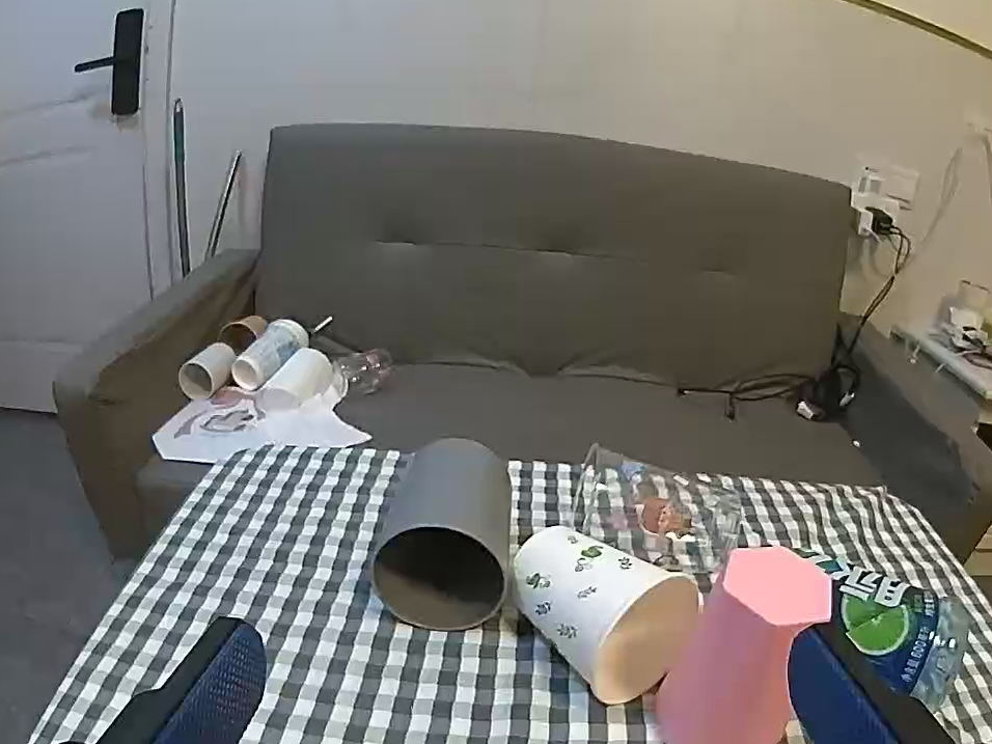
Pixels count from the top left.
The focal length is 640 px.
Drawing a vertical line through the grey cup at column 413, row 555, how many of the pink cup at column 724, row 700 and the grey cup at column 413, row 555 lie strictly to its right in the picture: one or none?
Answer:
one
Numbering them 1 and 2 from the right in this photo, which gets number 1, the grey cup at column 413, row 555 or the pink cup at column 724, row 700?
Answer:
the pink cup
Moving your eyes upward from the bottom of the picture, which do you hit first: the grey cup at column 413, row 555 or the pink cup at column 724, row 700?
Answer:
the pink cup
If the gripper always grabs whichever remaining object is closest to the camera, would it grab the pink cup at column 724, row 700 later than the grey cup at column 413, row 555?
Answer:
no
